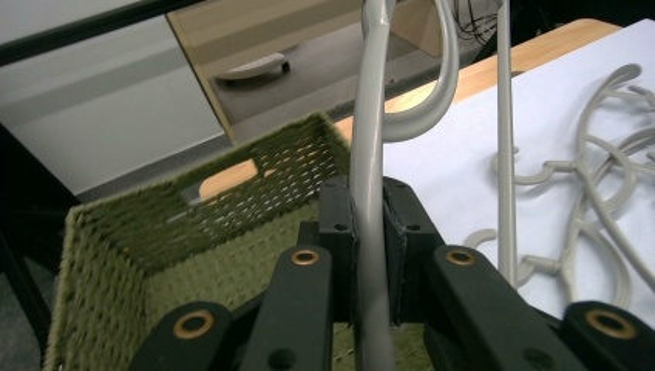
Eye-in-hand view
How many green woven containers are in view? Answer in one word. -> One
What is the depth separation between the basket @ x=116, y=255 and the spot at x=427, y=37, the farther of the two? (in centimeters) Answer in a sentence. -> The spot at x=427, y=37 is farther by 143.8 cm.
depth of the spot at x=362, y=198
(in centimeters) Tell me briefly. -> Around 8.3 cm.
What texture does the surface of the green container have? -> It has a woven texture.
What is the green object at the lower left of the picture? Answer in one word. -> Basket
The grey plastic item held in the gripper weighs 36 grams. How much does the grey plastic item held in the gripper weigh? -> The grey plastic item held in the gripper weighs 36 grams.
